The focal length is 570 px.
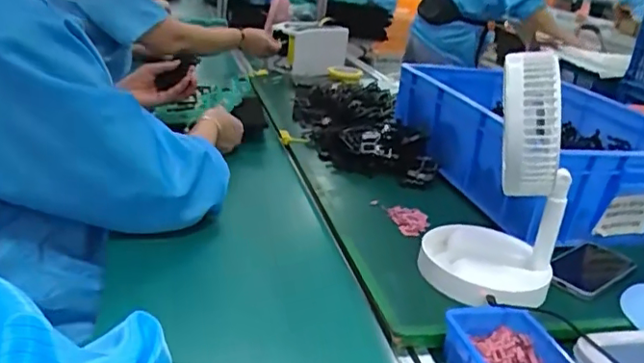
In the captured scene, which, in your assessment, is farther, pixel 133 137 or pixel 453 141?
pixel 453 141

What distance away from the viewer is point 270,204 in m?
1.199

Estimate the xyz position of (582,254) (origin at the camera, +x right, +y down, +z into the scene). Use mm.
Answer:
(367, 103, 812)

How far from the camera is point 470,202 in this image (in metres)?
0.988

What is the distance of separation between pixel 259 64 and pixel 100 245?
91.0cm

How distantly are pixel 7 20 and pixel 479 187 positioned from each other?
2.286 ft

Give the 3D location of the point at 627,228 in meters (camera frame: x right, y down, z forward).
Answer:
(0.427, 0.066, 0.811)

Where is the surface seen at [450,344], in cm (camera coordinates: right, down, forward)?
(13.3, 16.8, 58.9)

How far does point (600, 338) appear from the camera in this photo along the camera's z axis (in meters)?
0.524

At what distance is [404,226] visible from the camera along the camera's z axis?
803mm

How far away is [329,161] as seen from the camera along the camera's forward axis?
3.275 ft

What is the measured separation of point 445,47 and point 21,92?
1632 mm

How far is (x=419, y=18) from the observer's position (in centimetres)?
183.5

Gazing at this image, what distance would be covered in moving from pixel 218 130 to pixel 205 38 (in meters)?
0.433

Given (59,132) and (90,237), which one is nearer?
(59,132)

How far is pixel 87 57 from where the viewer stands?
597mm

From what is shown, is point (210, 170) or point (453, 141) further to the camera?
point (453, 141)

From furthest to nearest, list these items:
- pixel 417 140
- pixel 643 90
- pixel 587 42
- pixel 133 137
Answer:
1. pixel 587 42
2. pixel 643 90
3. pixel 417 140
4. pixel 133 137

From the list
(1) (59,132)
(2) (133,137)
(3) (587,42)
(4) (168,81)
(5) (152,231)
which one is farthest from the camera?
(3) (587,42)

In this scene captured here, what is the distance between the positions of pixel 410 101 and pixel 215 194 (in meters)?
0.457

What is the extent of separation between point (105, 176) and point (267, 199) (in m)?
0.561

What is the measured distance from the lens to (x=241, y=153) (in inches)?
40.82

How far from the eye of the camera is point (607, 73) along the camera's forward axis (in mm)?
1659
